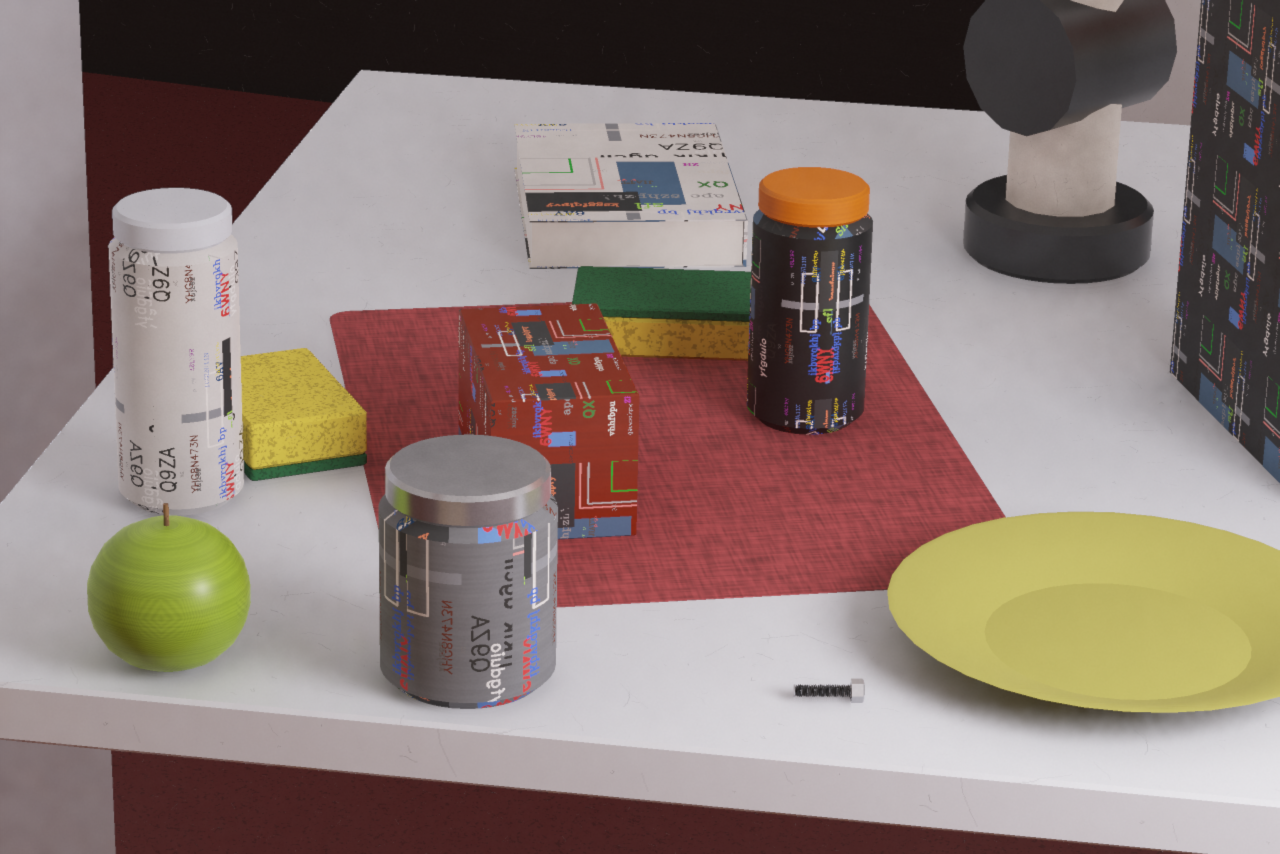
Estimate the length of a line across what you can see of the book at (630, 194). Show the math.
Actual size ≈ 13.2 cm
Edges: (518, 196), (738, 194)
Size in pixels = √((738 − 518)² + (196 − 194)²) = 220 px
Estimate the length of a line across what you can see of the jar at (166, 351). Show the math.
Actual size ≈ 6.1 cm
Edges: (113, 353), (239, 350)
Size in pixels = √((239 − 113)² + (353 − 350)²) = 126 px
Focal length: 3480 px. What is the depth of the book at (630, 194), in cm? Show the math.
Depth = focal length × actual size ÷ size in pixels = 3480 × 13.2 ÷ 220 = 208.8 cm
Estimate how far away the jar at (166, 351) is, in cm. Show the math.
Depth = focal length × actual size ÷ size in pixels = 3480 × 6.1 ÷ 126 = 168.5 cm
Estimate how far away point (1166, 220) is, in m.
2.155
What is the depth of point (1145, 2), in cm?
203.2
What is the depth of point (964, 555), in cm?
164.6
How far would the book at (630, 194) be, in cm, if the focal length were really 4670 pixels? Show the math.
Depth = focal length × actual size ÷ size in pixels = 4670 × 13.2 ÷ 220 = 280.2 cm
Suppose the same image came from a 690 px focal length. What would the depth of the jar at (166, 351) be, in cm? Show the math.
Depth = focal length × actual size ÷ size in pixels = 690 × 6.1 ÷ 126 = 33.4 cm
